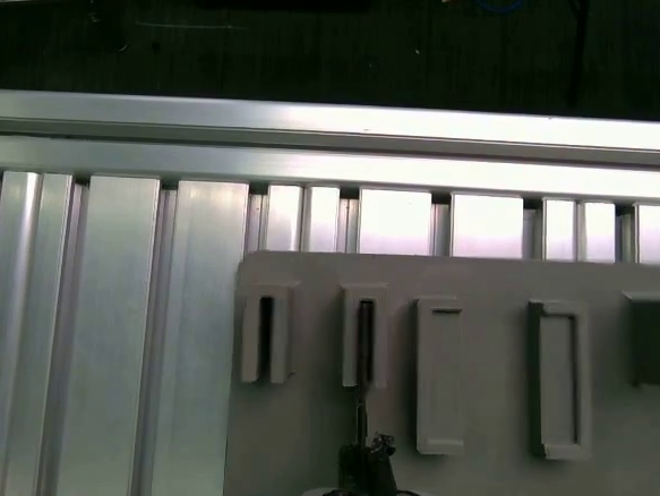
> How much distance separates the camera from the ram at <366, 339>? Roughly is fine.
163 mm
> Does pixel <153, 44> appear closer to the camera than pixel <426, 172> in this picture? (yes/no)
no
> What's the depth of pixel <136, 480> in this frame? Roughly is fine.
181 mm
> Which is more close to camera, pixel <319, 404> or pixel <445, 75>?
pixel <319, 404>
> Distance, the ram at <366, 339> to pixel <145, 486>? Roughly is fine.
113 mm
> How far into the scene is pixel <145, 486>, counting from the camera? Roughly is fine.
181 mm
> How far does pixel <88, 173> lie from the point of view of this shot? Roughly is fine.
193 mm
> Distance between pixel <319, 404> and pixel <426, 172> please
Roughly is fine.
107 mm
